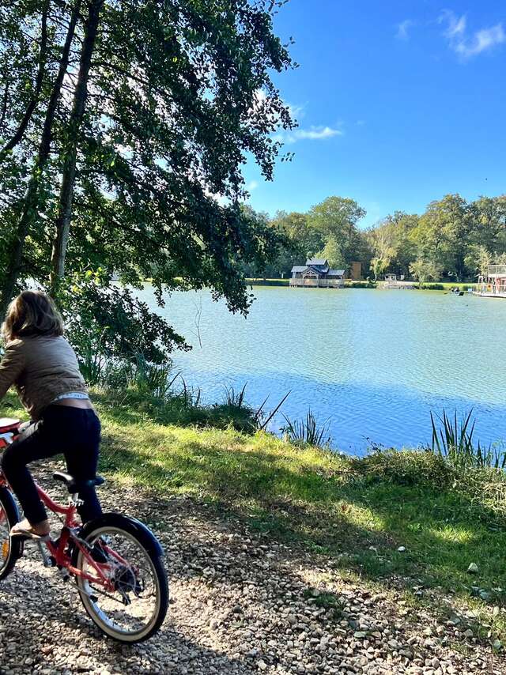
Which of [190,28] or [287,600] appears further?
[190,28]

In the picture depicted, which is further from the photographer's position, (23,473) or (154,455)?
(154,455)

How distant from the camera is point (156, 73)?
7098 millimetres

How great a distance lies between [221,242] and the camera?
818 cm

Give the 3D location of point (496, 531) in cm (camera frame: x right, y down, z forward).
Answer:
(228, 181, 429)

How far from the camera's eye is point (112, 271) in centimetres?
982

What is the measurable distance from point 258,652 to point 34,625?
3.89ft

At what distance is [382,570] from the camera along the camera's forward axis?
333 cm

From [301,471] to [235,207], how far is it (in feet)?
15.7

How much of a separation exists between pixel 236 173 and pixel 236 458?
16.1 ft

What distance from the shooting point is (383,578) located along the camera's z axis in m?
3.24

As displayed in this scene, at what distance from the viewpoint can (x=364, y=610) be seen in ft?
9.31

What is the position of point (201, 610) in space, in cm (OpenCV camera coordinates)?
(-30, 161, 271)

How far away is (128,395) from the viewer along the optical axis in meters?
7.93

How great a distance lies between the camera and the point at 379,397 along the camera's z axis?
38.4 ft

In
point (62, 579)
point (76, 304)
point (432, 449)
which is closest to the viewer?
point (62, 579)

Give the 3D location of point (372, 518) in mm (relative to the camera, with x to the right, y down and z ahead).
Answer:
(1116, 1683, 4285)

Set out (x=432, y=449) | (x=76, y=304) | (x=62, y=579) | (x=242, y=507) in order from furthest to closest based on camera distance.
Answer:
(x=76, y=304) → (x=432, y=449) → (x=242, y=507) → (x=62, y=579)

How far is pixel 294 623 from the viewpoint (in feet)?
8.75

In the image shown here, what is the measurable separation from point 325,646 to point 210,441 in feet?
12.5

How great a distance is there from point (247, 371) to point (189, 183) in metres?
7.05

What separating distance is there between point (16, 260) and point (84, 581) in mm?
6283

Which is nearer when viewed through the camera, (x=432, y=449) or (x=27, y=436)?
(x=27, y=436)
